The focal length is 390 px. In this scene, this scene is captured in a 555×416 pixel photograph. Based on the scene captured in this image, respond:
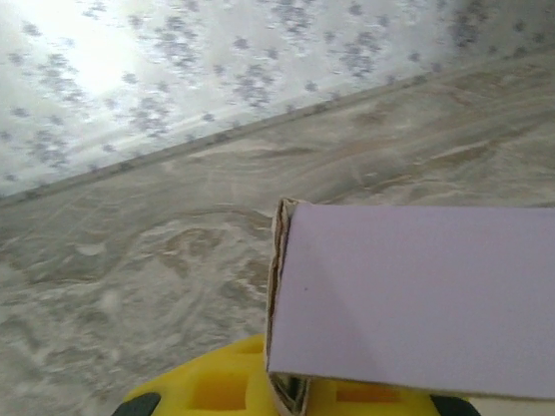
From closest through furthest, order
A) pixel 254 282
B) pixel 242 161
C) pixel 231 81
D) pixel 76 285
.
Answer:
pixel 254 282
pixel 76 285
pixel 242 161
pixel 231 81

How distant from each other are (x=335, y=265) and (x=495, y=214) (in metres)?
0.03

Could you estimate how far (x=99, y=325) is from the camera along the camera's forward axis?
0.910 feet

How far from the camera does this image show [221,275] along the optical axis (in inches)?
11.12

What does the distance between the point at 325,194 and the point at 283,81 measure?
0.16 metres

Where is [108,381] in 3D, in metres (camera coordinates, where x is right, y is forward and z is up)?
(-0.105, 0.243, -0.107)

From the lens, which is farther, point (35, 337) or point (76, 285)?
point (76, 285)

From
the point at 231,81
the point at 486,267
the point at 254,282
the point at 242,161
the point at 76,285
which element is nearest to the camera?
the point at 486,267

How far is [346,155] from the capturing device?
0.35 m

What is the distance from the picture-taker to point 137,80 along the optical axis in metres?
0.39

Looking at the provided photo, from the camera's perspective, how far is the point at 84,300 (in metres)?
0.30

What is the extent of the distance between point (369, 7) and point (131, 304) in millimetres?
342

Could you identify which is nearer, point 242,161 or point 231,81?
point 242,161

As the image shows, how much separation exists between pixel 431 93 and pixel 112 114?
0.33 m

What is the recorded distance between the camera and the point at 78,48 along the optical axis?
14.34 inches

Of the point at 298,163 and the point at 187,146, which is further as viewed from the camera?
the point at 187,146

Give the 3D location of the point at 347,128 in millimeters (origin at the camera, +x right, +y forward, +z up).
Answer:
(68, 376, 77)

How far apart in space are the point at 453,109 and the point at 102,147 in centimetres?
36.4

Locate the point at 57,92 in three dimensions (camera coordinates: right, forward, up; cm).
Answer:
(-21.7, 38.7, 11.4)

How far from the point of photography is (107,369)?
0.25 meters

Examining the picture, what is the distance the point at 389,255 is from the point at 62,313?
300mm

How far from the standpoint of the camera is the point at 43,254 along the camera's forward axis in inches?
13.77

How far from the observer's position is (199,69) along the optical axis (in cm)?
39.2
